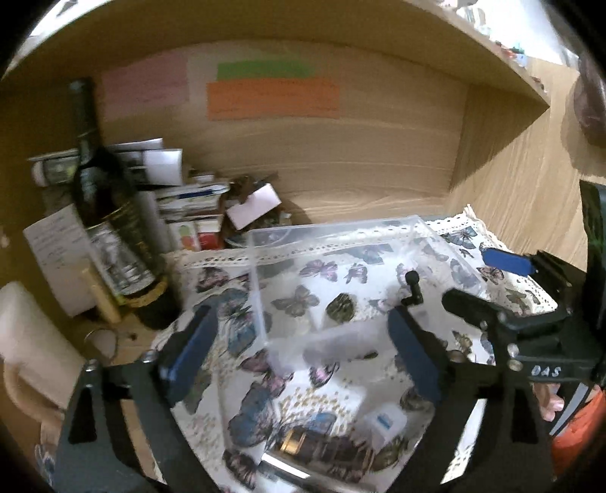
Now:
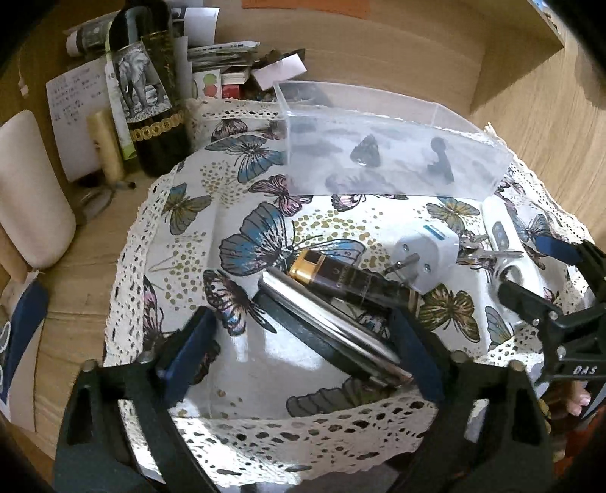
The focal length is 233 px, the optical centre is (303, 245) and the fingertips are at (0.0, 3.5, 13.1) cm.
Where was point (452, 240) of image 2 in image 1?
[399, 423]
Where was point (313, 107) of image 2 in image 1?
[286, 246]
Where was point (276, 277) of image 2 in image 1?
[272, 456]
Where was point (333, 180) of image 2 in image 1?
[310, 349]
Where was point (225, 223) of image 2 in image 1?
[228, 404]
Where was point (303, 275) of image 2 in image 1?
[290, 450]
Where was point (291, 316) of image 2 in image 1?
[284, 476]
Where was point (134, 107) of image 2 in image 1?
[119, 283]
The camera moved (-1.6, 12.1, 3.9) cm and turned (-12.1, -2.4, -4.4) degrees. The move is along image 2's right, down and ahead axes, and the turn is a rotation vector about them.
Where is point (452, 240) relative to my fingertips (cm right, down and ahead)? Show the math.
In image 1: (399, 423)
Lens distortion: too large to triangulate
Depth: about 11.9 cm
Right of the camera: about 8.9 cm
Down from the camera: about -0.3 cm
From the fingertips = (right, down, depth) - fingertips = (8.9, -0.3, 11.9) - (0.0, 3.5, 13.1) = (8.9, -3.8, -1.2) cm
Would closing now pinch that exact spot? no
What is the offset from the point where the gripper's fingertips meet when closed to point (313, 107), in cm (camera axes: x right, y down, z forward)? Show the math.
In image 1: (286, 246)
Lens distortion: too large to triangulate
Depth: about 27.9 cm
Right of the camera: about 1.3 cm
Down from the camera: about -18.8 cm
From the fingertips = (right, down, depth) - fingertips = (1.3, -18.8, 27.9) - (0.0, 3.5, 13.1) = (1.3, -22.3, 14.8) cm
Would closing now pinch that exact spot? no
